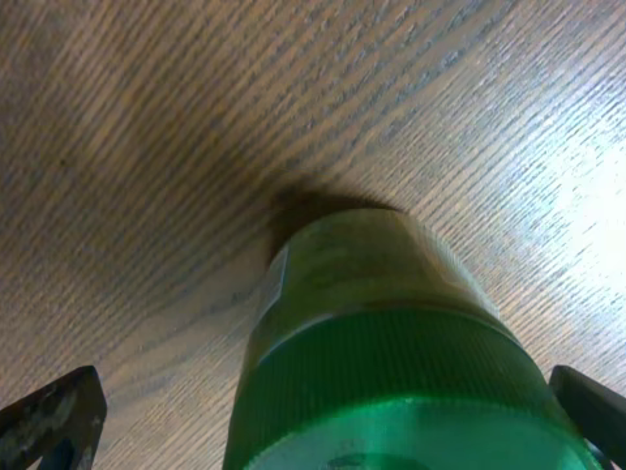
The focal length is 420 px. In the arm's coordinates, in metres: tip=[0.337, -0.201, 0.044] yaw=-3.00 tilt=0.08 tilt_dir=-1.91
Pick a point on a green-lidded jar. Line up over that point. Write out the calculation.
Green-lidded jar: pixel (391, 380)
Spot straight below the gripper: (324, 282)
Offset right in the picture: about 0.009 m
Offset up in the picture: about 0.025 m, after correcting for the viewing angle (in raw pixels, the point is below the landing spot)
Picture right, in the arm's axes = (cos(yaw), sin(yaw)) = (cos(-3.00), sin(-3.00)) = (-0.990, -0.141)
Picture up, in the arm's axes = (-sin(yaw), cos(yaw)) = (0.141, -0.990)
Move = offset right * picture right + offset up * picture up = 0.009 * (-0.990, -0.141) + 0.025 * (0.141, -0.990) = (-0.005, -0.026) m
Goal = tip + move = (0.337, -0.201) + (-0.005, -0.026) = (0.332, -0.227) m
Length of the move = sqrt((-0.005)^2 + (-0.026)^2) = 0.026 m
Lined up already (within 0.02 m)? 0.026 >= 0.02, so no
